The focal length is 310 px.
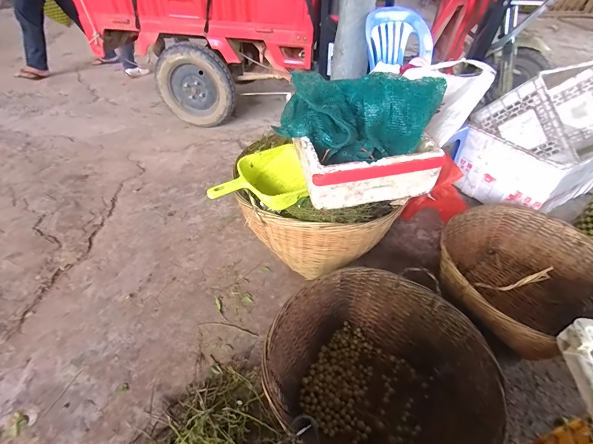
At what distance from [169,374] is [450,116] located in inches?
43.15

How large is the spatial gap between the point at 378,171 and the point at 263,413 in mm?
659

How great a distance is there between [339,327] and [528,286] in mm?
760

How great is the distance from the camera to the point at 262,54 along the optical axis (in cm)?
185.5

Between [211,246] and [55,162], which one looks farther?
[55,162]

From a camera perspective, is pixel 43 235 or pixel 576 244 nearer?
pixel 576 244

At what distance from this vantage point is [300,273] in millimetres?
1063

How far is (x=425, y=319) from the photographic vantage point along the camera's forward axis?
34.96 inches

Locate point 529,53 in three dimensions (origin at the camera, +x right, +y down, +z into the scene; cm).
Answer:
(154.0, -111.7, 201.9)

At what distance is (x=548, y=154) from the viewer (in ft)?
4.12

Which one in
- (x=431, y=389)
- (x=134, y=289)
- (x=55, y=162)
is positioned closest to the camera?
(x=431, y=389)

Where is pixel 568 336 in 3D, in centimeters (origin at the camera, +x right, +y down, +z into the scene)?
(54.2, 22.9, 60.8)

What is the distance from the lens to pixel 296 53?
1830 millimetres

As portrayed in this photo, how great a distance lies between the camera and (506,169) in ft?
4.52

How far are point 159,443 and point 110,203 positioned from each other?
1156mm

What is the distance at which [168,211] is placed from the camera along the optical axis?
144.7 centimetres

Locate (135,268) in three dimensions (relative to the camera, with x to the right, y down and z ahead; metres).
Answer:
(-0.628, 0.183, 1.191)

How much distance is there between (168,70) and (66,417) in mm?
1806

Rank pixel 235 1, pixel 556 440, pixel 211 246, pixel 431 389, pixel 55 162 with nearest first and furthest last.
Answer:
pixel 556 440 < pixel 431 389 < pixel 211 246 < pixel 235 1 < pixel 55 162

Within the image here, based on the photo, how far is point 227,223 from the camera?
1.38m

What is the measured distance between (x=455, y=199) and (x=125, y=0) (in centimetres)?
198.2

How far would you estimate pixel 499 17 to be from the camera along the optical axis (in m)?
1.56
